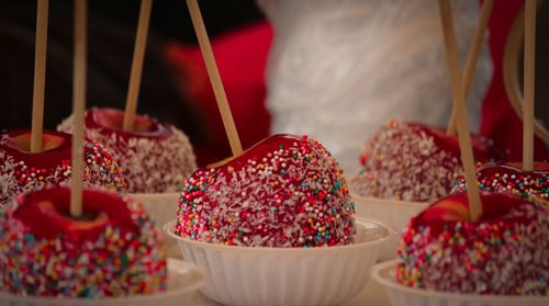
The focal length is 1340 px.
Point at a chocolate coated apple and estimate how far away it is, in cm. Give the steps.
Location: (270, 199)
Opposite edges: (180, 205), (347, 192)
Size in pixels = √((347 - 180)² + (205 - 192)²) = 168 px
Actual size ≈ 7.5 cm
Distance = focal length × actual size / size in pixels = 1340 × 7.5 / 168 = 59.8 cm
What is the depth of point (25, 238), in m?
0.515
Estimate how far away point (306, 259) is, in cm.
58.5
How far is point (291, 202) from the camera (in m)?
0.596
